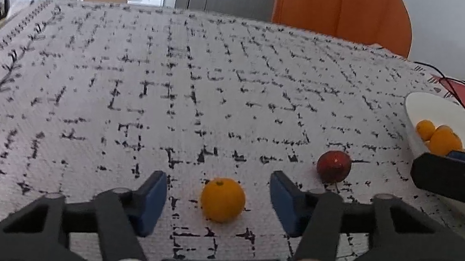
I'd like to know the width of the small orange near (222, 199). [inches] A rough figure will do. I'd estimate 1 in.
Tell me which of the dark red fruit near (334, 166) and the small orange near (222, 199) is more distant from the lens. The dark red fruit is further.
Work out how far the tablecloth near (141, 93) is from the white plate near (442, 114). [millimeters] It comes to 345 mm.
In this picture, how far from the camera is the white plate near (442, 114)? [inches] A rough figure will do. Looks like 12 in.
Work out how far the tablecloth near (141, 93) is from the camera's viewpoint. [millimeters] Its depth is about 244 mm.
